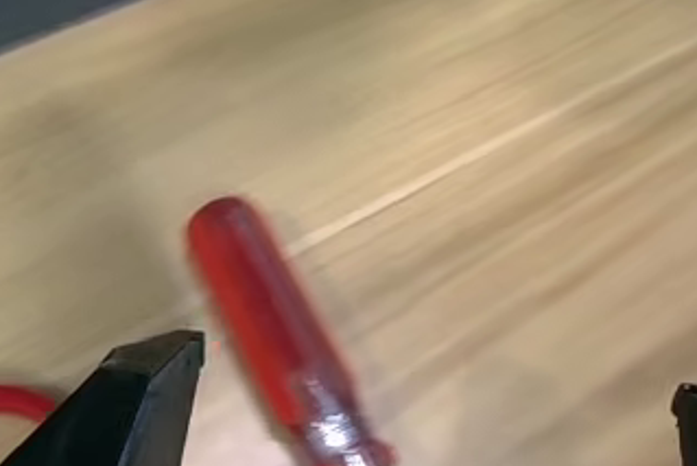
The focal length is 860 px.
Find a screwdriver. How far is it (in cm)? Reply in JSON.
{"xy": [300, 375], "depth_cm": 21.9}
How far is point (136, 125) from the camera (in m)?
0.263
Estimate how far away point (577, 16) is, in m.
0.291
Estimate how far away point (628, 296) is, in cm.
25.1
